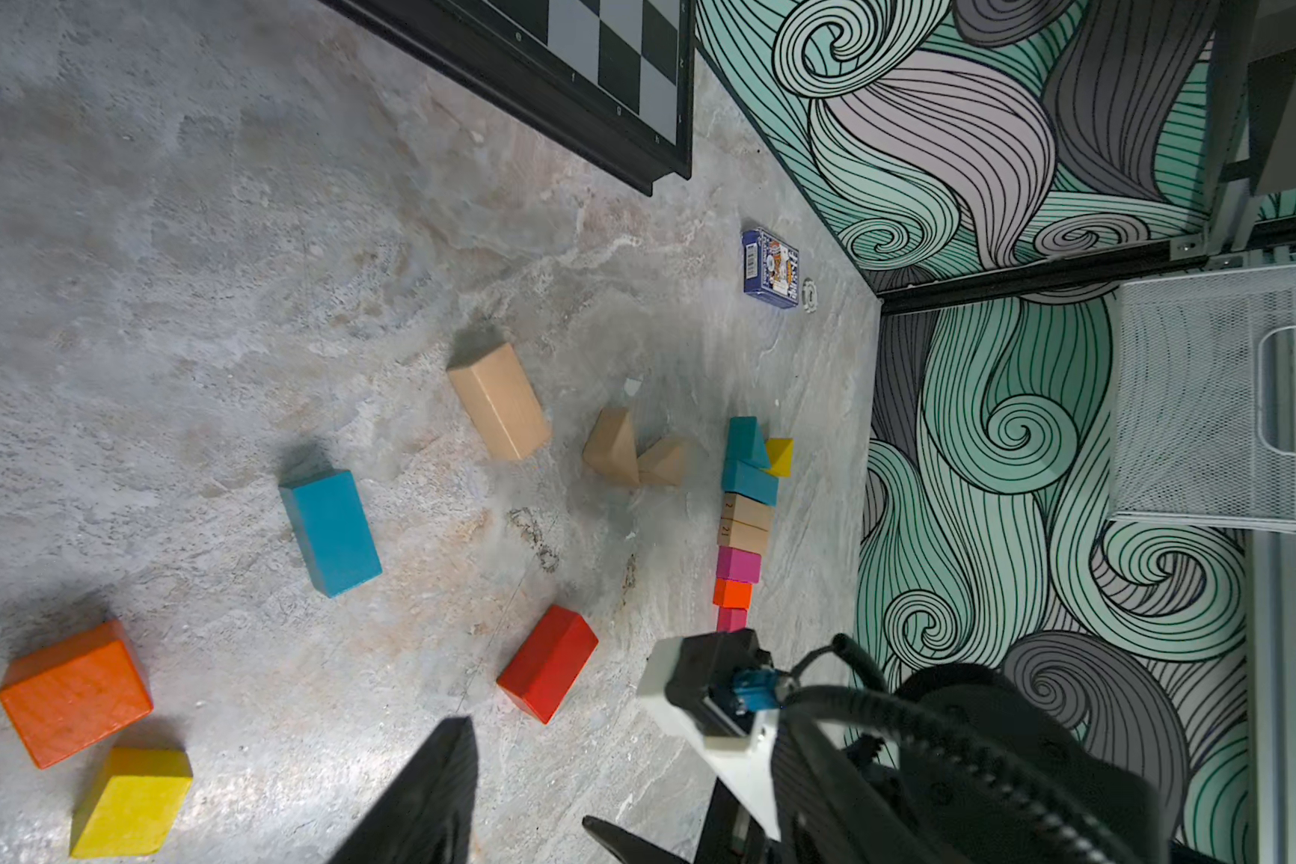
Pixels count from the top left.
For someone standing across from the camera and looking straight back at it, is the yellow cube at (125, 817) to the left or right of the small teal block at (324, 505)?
Right
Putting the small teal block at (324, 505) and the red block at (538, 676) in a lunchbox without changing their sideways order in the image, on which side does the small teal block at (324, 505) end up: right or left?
Left
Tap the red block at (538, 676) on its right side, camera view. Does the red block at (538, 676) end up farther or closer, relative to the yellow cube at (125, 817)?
Closer
